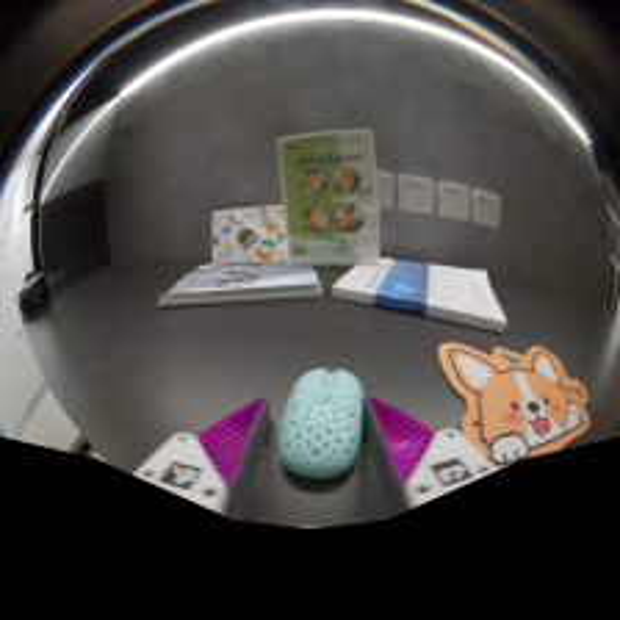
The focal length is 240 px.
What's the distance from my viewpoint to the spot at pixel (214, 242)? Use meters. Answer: 0.599
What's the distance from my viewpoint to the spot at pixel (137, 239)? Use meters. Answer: 0.731
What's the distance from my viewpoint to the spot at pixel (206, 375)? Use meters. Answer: 0.237
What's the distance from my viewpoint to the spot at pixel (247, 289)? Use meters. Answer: 0.421
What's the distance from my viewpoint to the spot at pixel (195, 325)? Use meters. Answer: 0.337
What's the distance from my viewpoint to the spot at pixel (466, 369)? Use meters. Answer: 0.227
